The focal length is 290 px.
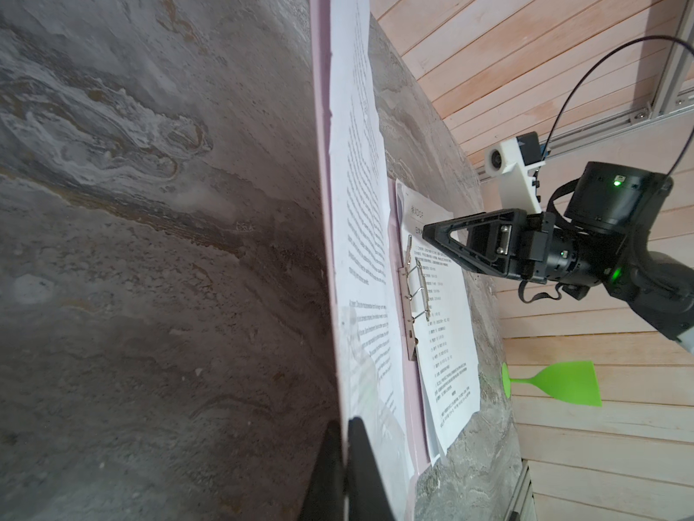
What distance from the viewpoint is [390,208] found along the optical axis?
334mm

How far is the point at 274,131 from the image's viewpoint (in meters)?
0.218

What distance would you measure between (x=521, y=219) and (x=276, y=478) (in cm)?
30.3

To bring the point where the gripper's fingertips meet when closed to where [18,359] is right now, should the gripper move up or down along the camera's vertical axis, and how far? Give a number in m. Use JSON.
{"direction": "up", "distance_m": 0.021}

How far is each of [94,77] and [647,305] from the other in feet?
1.477

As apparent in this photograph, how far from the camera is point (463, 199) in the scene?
0.645 metres

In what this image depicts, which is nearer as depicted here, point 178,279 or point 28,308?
point 28,308

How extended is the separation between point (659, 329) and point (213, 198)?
16.34 inches

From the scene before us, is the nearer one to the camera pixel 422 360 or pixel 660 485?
pixel 422 360

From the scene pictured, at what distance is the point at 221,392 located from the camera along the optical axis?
0.152m

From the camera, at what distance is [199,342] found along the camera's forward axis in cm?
14.8

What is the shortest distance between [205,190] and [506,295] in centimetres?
84.2

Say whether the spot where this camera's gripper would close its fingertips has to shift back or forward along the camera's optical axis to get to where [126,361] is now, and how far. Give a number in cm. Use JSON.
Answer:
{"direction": "forward", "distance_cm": 3.0}

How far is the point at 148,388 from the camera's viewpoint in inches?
5.00

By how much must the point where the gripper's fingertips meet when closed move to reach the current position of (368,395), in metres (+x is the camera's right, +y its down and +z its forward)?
(0.011, 0.000, 0.030)

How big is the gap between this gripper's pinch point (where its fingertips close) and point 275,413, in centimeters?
9.9

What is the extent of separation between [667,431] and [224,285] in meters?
0.910

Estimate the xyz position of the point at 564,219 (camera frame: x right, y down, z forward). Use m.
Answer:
(0.238, -0.042, 0.322)

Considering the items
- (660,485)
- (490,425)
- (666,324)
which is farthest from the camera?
(660,485)

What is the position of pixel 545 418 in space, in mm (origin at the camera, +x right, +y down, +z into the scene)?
(494, 368, 718)

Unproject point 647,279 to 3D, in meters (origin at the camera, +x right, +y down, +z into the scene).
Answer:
(0.295, 0.018, 0.288)

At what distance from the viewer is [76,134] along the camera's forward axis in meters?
0.124

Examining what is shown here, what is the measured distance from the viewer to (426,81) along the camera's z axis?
571 mm

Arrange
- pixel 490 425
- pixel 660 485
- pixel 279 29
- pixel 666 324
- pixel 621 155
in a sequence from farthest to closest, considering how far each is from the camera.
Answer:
pixel 621 155
pixel 660 485
pixel 490 425
pixel 666 324
pixel 279 29

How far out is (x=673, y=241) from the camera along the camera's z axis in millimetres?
638

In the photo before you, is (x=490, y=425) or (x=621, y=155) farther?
(x=621, y=155)

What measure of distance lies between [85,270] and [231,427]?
0.321 ft
